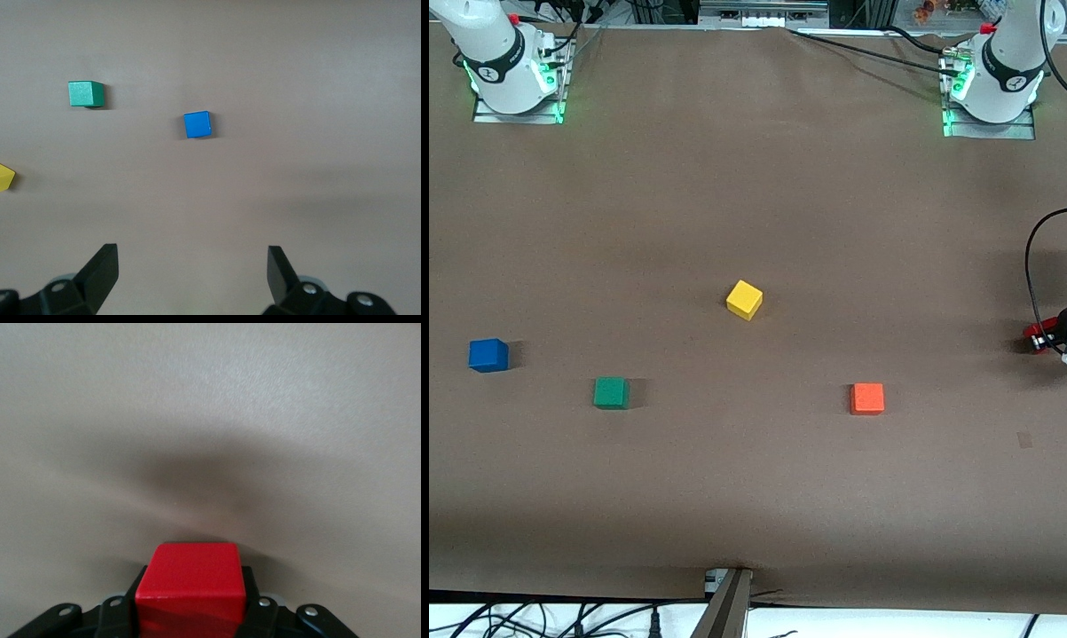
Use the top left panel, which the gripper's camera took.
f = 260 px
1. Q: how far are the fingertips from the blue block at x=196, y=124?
Around 0.376 m.
